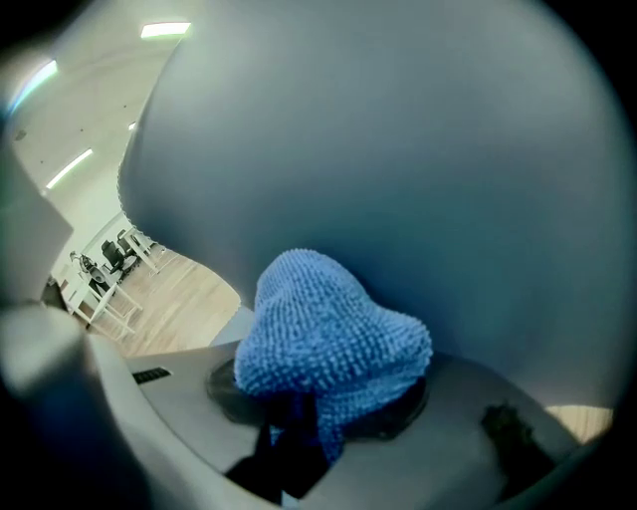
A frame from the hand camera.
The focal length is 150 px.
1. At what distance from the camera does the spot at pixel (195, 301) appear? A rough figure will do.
94cm.
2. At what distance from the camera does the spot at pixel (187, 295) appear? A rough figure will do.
101cm.
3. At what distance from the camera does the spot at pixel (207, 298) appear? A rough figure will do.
92cm.
